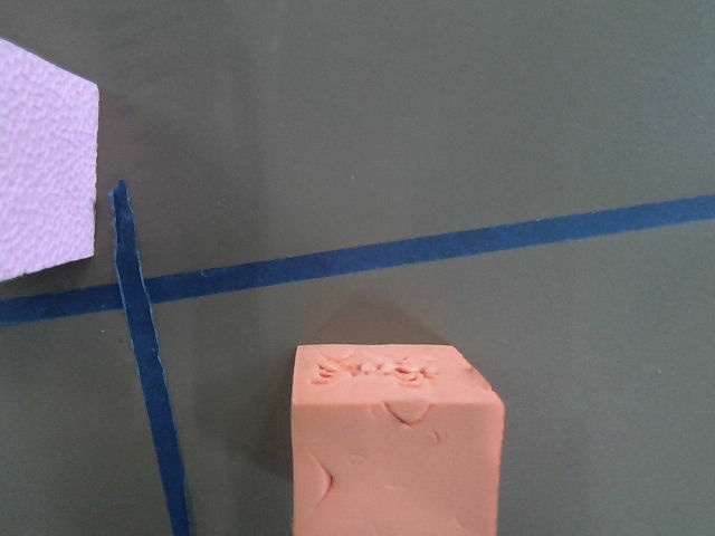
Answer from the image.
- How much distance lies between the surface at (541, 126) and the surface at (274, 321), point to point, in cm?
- 12.6 centimeters
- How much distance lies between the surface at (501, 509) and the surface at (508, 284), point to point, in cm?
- 9.6 centimeters
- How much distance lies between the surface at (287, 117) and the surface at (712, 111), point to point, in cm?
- 16.5 centimeters
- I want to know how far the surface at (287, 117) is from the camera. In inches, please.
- 7.4 inches
